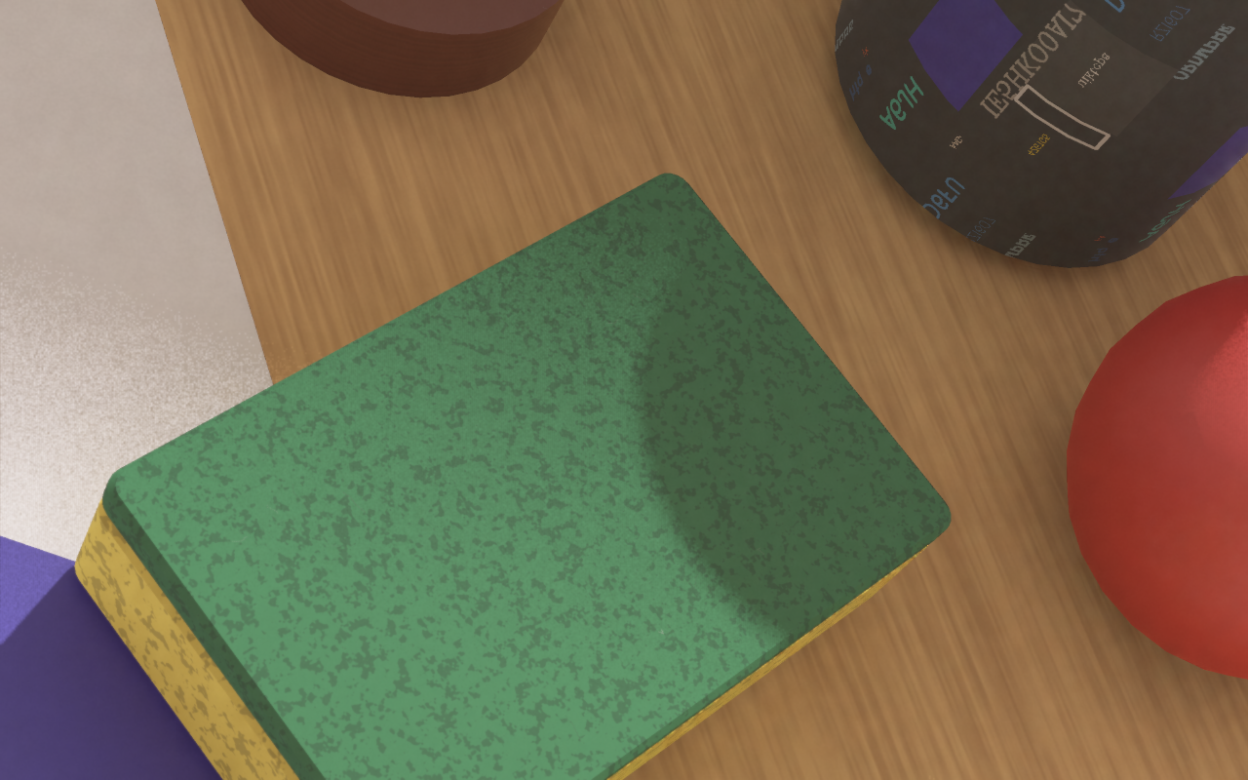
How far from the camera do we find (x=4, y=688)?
34.4cm

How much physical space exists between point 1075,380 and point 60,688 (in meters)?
0.20

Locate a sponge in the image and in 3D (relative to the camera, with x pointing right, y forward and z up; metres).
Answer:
(513,520), at (-0.016, 0.352, -0.019)

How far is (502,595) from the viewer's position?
345mm

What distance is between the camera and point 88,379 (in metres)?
0.37

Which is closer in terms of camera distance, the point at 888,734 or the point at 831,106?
the point at 888,734

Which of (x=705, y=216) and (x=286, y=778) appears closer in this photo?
(x=286, y=778)

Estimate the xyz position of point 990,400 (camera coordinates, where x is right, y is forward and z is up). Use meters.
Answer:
(0.066, 0.434, -0.002)

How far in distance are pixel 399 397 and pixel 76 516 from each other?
5.3 cm

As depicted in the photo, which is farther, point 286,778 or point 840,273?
point 840,273

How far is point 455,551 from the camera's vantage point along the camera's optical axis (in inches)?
13.61

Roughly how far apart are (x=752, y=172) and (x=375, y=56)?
0.07 metres

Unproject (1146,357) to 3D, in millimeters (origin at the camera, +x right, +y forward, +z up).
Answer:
(85, 393, 5)

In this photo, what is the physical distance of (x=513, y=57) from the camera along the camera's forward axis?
0.42 meters

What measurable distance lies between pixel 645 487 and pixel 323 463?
0.164 feet

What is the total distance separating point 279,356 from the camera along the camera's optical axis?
38.5 centimetres

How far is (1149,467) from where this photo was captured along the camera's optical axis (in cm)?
38.4

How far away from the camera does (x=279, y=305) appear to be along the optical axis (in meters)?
0.39
